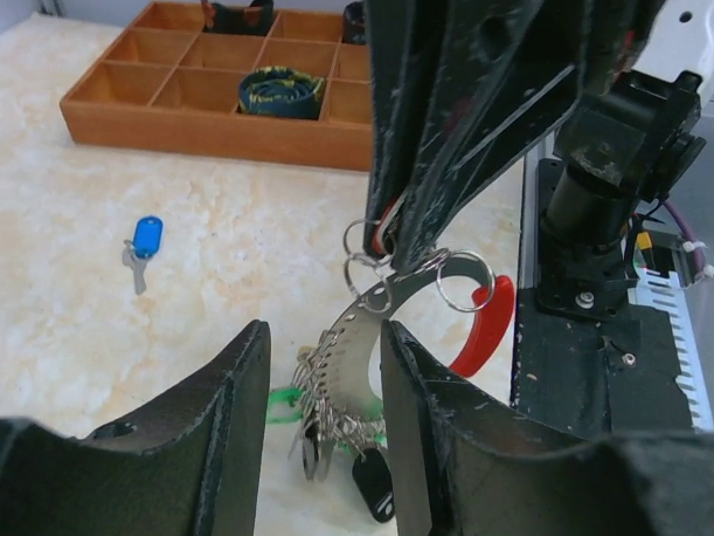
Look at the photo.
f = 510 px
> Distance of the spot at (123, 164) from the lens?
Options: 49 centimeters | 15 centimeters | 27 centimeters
49 centimeters
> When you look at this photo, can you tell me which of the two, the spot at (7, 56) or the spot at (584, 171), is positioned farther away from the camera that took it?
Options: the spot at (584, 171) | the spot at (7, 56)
the spot at (7, 56)
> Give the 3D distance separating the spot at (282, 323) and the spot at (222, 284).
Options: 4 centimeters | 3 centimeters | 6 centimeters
6 centimeters
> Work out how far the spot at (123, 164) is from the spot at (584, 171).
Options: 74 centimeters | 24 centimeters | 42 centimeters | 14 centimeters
42 centimeters
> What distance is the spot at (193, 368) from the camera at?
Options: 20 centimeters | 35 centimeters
35 centimeters
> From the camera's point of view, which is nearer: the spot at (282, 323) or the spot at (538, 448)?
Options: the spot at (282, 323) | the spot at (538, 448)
the spot at (538, 448)
